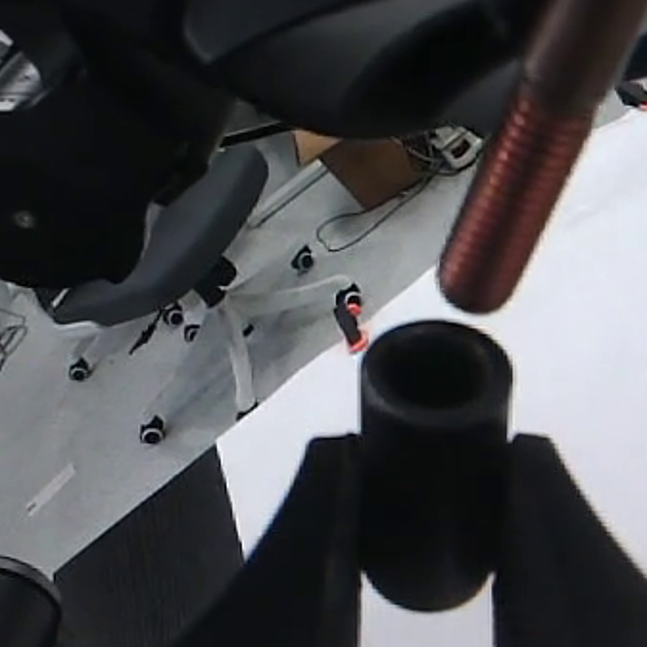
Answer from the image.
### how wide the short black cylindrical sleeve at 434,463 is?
About 1.6 centimetres

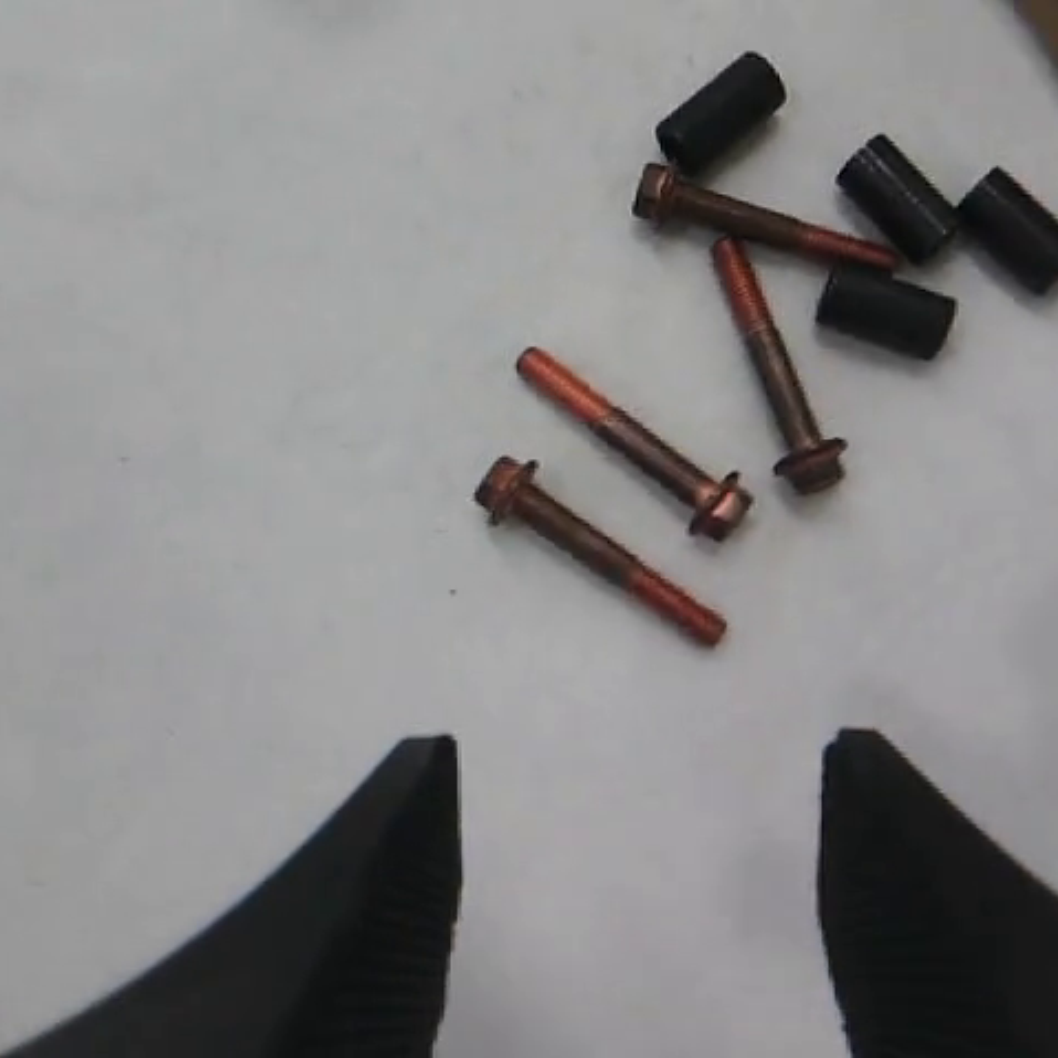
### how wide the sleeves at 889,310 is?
About 1.8 centimetres

